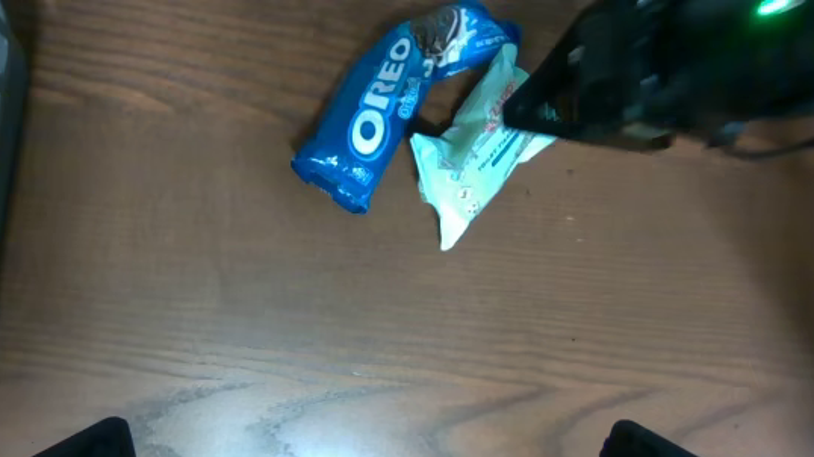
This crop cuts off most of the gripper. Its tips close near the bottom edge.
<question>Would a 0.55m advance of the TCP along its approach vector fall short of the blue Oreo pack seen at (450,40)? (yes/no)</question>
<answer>no</answer>
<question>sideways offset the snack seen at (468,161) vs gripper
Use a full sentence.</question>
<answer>Compared with the fingertips, the snack seen at (468,161) sits off to the side by 7cm to the right.</answer>
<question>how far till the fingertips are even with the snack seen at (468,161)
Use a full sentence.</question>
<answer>The approach depth from the fingertips to the snack seen at (468,161) is about 25cm.</answer>
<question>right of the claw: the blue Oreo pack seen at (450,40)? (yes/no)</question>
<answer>yes</answer>
